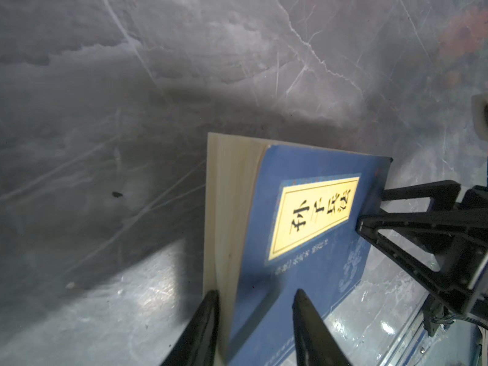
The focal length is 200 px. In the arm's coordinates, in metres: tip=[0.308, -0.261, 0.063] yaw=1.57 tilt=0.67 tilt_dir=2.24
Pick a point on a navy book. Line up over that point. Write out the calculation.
Navy book: at (288, 195)
Going straight down, the gripper lands at: (255, 303)
Gap right in the image ≈ 0.009 m
Gap up in the image ≈ 0.047 m
Image right, in the arm's axes = (cos(yaw), sin(yaw)) = (cos(1.57), sin(1.57)) = (0.001, 1.000)
Image up, in the arm's axes = (-sin(yaw), cos(yaw)) = (-1.000, 0.001)
Move = gap right * image right + gap up * image up = 0.009 * (0.001, 1.000) + 0.047 * (-1.000, 0.001) = (-0.047, 0.009) m
Target = tip + move = (0.308, -0.261) + (-0.047, 0.009) = (0.261, -0.252) m
Length of the move = sqrt((-0.047)^2 + 0.009^2) = 0.048 m
Lined up before moving (within 0.02 m)? 0.048 >= 0.02, so no
